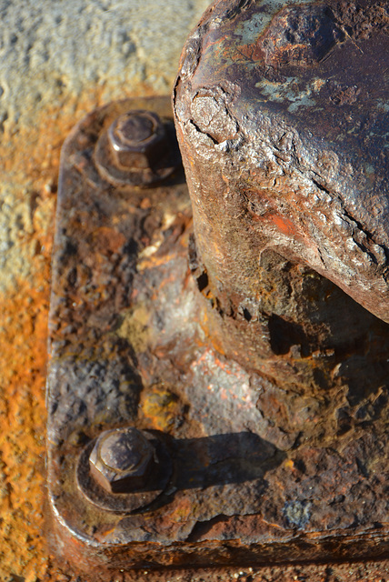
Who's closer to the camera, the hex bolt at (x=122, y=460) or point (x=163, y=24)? the hex bolt at (x=122, y=460)
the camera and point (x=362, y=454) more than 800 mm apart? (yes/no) no
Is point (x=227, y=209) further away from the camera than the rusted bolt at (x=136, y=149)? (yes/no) no
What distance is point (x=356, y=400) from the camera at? about 42.5 cm
